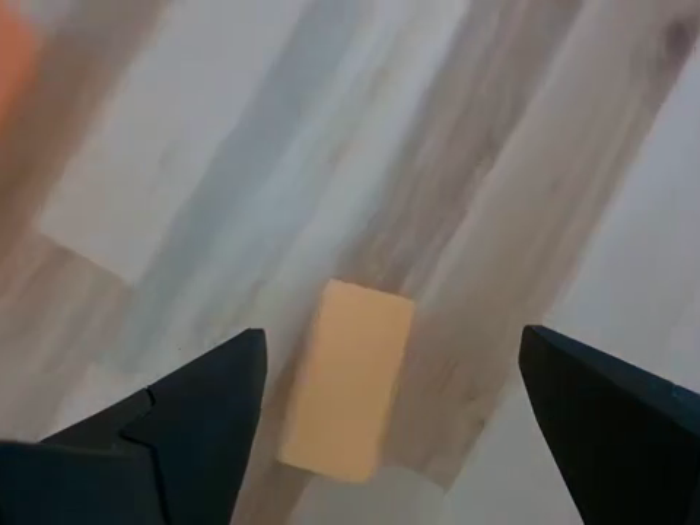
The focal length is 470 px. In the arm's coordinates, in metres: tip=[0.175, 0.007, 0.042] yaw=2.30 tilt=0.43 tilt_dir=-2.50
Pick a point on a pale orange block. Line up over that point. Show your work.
Pale orange block: pixel (347, 381)
Spot straight below the gripper: (373, 336)
Offset right in the image ~ -0.009 m
Offset up in the image ~ -0.015 m
Image right, in the arm's axes = (cos(yaw), sin(yaw)) = (cos(2.30), sin(2.30)) = (-0.666, 0.746)
Image up, in the arm's axes = (-sin(yaw), cos(yaw)) = (-0.746, -0.666)
Move = offset right * image right + offset up * image up = -0.009 * (-0.666, 0.746) + (-0.015) * (-0.746, -0.666) = (0.017, 0.003) m
Goal = tip + move = (0.175, 0.007) + (0.017, 0.003) = (0.192, 0.010) m
Distance to move = sqrt(0.017**2 + 0.003**2) = 0.017 m
Lined up before the move (within 0.02 m)? 0.017 < 0.02, so yes
